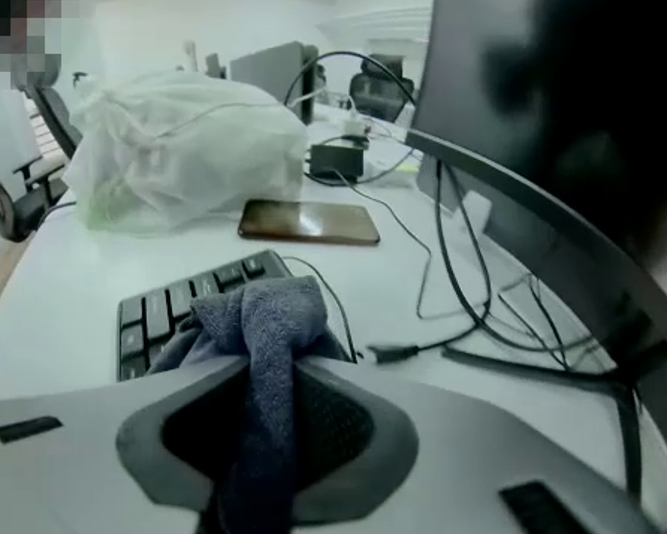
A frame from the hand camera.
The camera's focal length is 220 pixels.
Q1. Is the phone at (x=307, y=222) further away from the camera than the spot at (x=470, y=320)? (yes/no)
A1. yes

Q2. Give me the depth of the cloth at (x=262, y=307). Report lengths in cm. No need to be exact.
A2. around 10 cm

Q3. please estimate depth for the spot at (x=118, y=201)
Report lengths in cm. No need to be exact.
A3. around 18 cm

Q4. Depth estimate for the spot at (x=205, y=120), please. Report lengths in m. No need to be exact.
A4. around 0.17 m

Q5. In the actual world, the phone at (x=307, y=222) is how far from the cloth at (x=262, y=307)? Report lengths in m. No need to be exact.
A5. around 0.16 m

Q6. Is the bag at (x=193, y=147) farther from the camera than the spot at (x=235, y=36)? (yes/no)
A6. no

